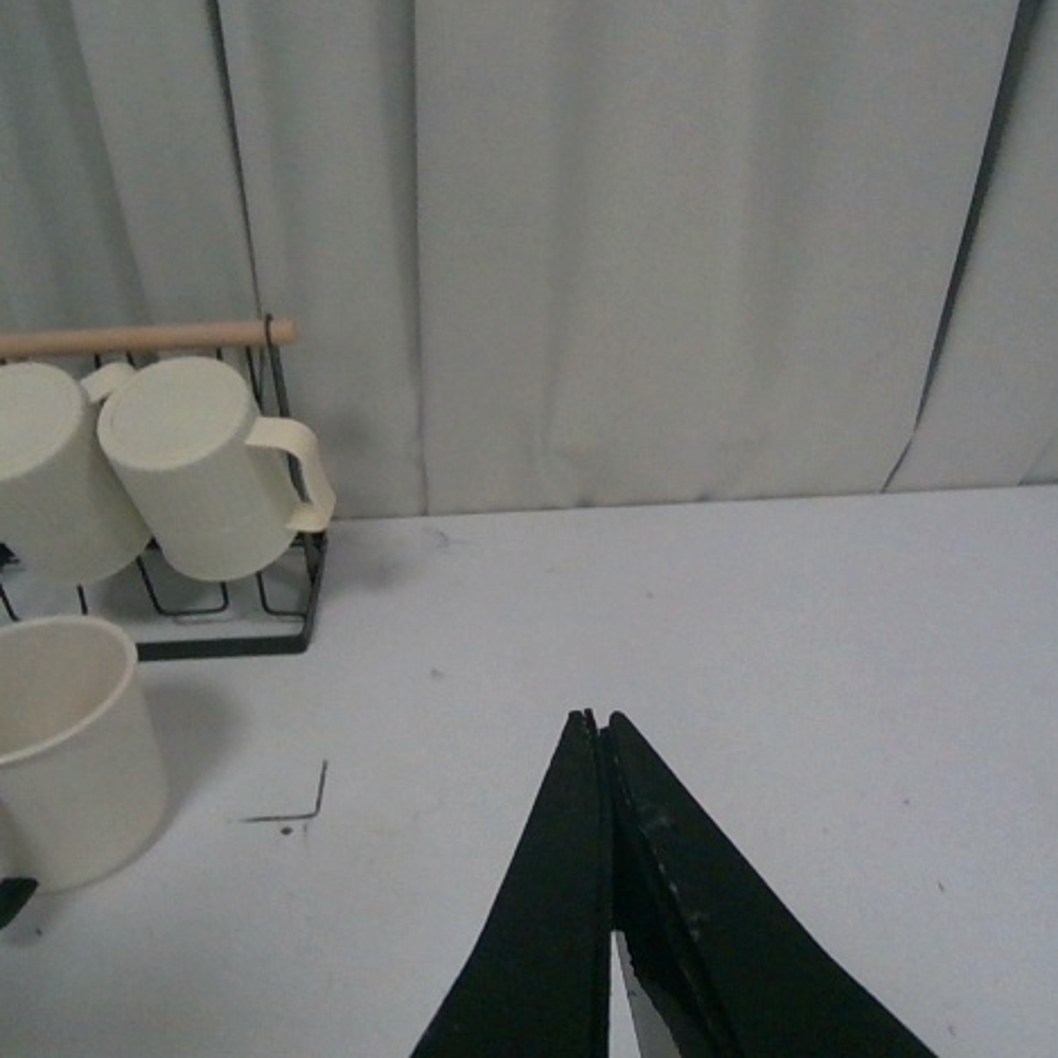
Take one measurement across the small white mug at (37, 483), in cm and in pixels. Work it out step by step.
Actual size ≈ 11.1 cm
Edges: (25, 365), (48, 576)
Size in the image = √((48 − 25)² + (576 − 365)²) = 212 px
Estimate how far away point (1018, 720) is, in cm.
46.7
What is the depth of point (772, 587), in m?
0.573
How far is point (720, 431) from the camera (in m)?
0.624
